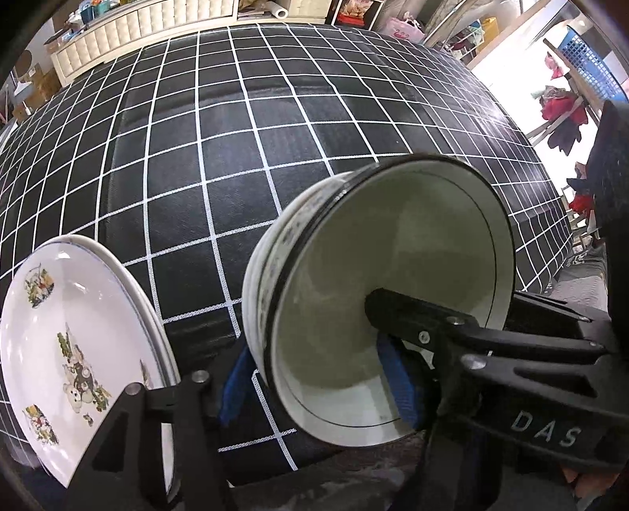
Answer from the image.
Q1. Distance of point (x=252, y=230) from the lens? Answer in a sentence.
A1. It's about 16.0 cm away.

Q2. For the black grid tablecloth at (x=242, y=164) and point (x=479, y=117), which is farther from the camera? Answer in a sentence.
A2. That's point (x=479, y=117).

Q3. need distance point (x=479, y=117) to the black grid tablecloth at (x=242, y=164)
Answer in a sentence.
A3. It comes to 41.3 cm.

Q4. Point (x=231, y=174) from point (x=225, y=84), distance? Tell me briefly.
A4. ~13.1 cm

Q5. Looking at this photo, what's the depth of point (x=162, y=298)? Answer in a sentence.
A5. Point (x=162, y=298) sits about 13.3 cm away.

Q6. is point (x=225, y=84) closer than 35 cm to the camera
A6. yes

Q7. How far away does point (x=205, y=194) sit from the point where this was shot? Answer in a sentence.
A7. It's roughly 16.0 cm from the lens.

